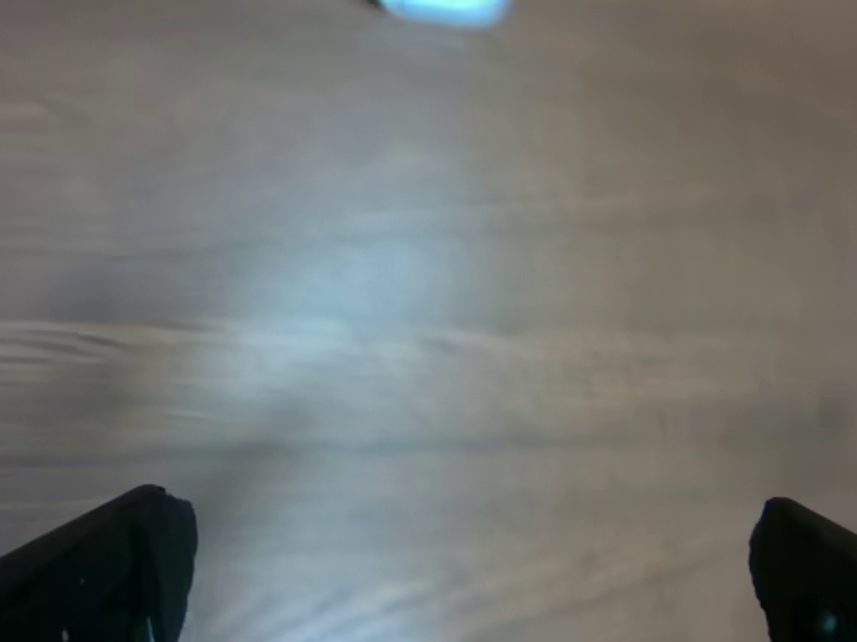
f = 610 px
remaining fingertip advance to the small bottle	399 millimeters
